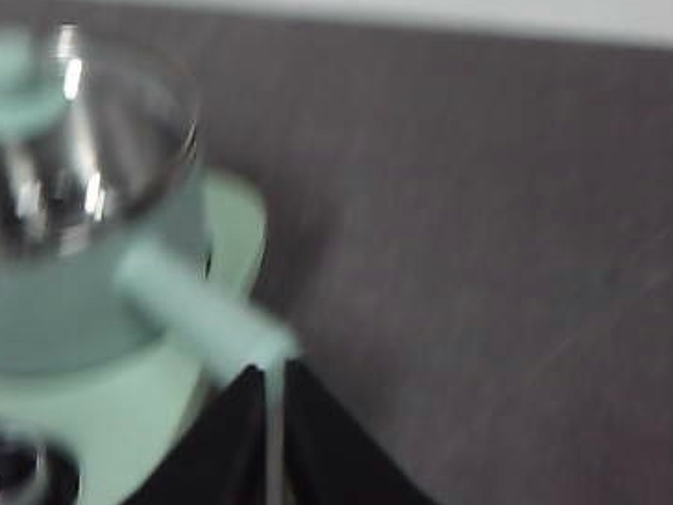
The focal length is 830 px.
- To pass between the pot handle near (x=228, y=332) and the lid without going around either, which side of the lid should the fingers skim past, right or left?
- right
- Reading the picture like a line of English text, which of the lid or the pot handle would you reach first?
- the lid
